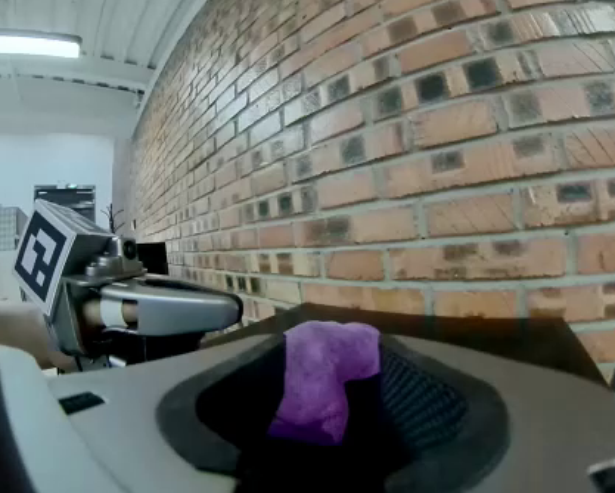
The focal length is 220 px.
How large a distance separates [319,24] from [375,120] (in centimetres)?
28.4

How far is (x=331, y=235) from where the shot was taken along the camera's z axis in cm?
38.2

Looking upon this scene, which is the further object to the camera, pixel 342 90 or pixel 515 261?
pixel 342 90

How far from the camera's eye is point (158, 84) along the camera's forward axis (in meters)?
1.253

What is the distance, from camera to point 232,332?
0.296 metres

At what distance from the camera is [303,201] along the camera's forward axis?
416 mm

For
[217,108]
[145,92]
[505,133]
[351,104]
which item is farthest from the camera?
[145,92]

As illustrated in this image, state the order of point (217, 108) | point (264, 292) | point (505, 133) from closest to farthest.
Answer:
1. point (505, 133)
2. point (264, 292)
3. point (217, 108)

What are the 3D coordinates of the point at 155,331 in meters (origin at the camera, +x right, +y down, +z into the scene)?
(-0.106, 0.060, 0.138)

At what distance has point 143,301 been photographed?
134mm

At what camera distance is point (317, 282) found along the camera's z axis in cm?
41.6

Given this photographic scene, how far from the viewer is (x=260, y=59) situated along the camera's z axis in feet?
1.522

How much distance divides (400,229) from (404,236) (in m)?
0.012

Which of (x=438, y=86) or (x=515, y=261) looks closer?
(x=515, y=261)

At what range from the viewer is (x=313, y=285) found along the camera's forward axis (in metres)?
0.425

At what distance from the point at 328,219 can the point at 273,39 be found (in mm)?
491

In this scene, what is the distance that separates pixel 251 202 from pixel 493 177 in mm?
483

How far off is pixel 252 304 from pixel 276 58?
2.031 feet

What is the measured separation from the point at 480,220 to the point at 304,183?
30.0 centimetres

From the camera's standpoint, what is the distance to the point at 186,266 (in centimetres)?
90.9

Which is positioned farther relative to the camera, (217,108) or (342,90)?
(217,108)

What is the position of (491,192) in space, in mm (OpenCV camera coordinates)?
(222, -62, 210)

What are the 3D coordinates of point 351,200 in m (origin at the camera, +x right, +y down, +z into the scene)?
(0.071, -0.075, 0.346)
